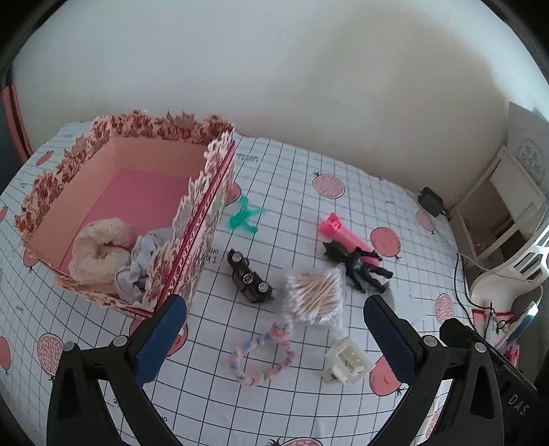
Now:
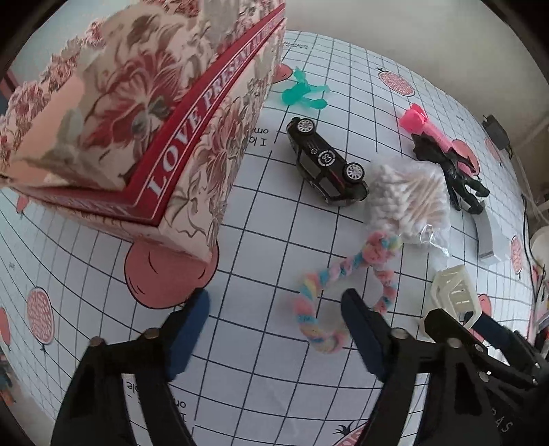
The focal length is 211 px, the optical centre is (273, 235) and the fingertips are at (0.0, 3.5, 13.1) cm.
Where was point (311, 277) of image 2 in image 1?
[239, 345]
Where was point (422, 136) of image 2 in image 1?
[332, 242]
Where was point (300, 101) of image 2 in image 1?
[241, 225]
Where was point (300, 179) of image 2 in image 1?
[235, 287]
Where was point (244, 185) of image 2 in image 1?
[202, 290]
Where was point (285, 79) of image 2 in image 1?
[234, 201]
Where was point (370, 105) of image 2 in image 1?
[296, 219]
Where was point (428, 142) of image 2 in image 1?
[336, 246]
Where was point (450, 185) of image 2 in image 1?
[354, 276]
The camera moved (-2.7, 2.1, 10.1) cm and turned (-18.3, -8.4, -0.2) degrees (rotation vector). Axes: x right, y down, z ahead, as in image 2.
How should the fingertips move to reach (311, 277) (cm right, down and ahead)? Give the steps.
In image 1: (239, 345)
Lens distortion: too large to triangulate
Estimated depth ≈ 12.7 cm
Right of the camera = (x − centre x) × depth ÷ focal length = (311 − 273) × 12.7 ÷ 211 = 2.3 cm
Down from the camera = (y − centre y) × depth ÷ focal length = (277 − 235) × 12.7 ÷ 211 = 2.5 cm
Offset = (right, down, depth) − fingertips = (2.3, 2.5, 12.7) − (0.0, 3.5, 13.1) = (2.3, -1.0, -0.4) cm
Is that point where the fingertips would close? maybe
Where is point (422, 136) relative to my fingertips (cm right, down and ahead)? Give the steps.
In image 1: (332, 242)
Lens distortion: too large to triangulate
Estimated depth ≈ 14.1 cm
Right of the camera ≈ 13.7 cm
Down from the camera ≈ -9.1 cm
Offset = (right, down, depth) − fingertips = (13.7, -9.1, 14.1) − (0.0, 3.5, 13.1) = (13.7, -12.6, 1.0) cm
Is that point where the fingertips would close? no
